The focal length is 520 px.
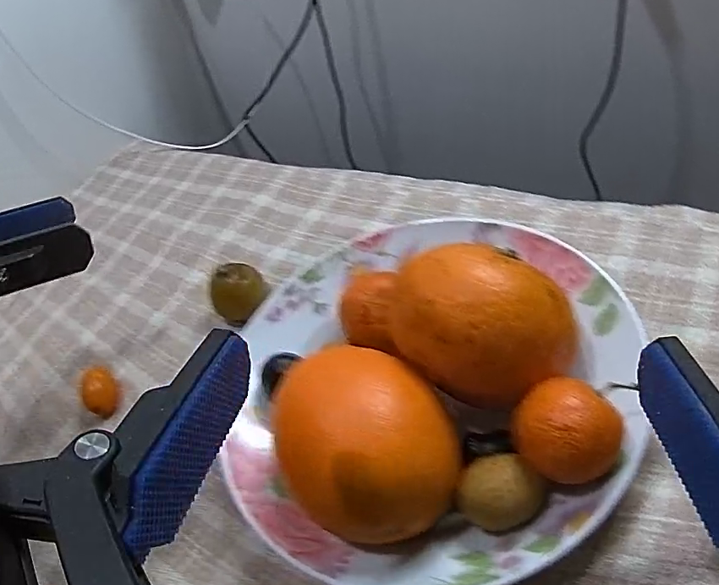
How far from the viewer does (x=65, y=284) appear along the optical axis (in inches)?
14.83

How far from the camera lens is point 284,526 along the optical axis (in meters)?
0.182

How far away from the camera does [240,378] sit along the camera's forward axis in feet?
0.388

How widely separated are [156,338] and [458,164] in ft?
1.107

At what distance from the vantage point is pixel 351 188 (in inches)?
13.91

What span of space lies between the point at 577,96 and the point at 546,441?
328 millimetres

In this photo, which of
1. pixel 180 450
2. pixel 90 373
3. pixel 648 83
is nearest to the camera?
pixel 180 450

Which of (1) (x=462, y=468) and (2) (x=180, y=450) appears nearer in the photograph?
(2) (x=180, y=450)

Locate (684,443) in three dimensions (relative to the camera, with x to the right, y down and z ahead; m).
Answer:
(0.060, 0.032, 0.083)

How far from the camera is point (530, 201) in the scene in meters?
0.296

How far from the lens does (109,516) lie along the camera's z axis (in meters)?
0.067

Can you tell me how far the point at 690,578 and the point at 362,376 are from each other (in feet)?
0.469

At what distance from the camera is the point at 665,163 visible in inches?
14.80

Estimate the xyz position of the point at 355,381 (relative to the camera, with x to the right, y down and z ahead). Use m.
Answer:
(-0.002, 0.029, 0.170)

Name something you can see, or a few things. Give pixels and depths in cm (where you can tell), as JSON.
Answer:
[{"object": "dark fruit", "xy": [278, 371]}, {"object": "brownish fruit", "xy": [502, 492], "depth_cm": 15.5}, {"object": "kumquat", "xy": [99, 390], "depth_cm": 27.2}, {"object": "plate", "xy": [556, 255], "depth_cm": 22.2}, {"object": "tangerine", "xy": [568, 428], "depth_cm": 14.8}, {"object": "kiwi", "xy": [236, 290], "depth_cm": 28.5}]

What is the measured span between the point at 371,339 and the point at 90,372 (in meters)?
0.176

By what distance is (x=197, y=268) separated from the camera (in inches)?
13.40

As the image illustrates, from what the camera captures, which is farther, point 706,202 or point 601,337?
point 706,202
